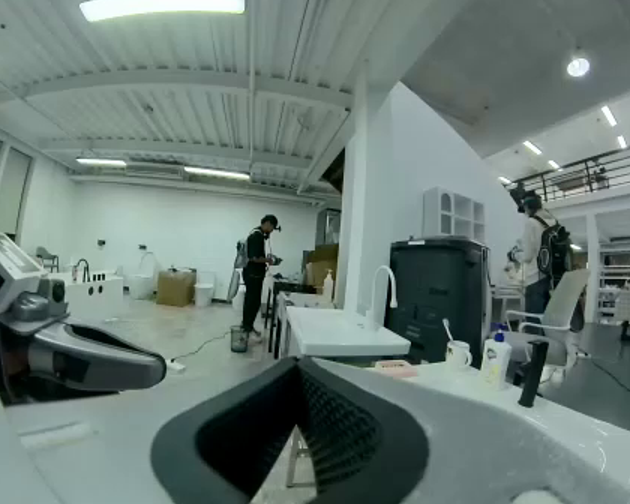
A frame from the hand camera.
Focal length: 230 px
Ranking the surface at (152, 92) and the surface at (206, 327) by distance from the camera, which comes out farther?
Probably the surface at (206, 327).

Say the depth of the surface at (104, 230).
Looks like 3.86 meters.

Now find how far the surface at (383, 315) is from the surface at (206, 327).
Best guess: 2.59 meters.

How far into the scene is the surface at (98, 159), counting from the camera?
It's 3.14 meters away.

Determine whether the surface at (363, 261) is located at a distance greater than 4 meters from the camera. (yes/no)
No

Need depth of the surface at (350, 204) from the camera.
Maybe 2.36 meters.

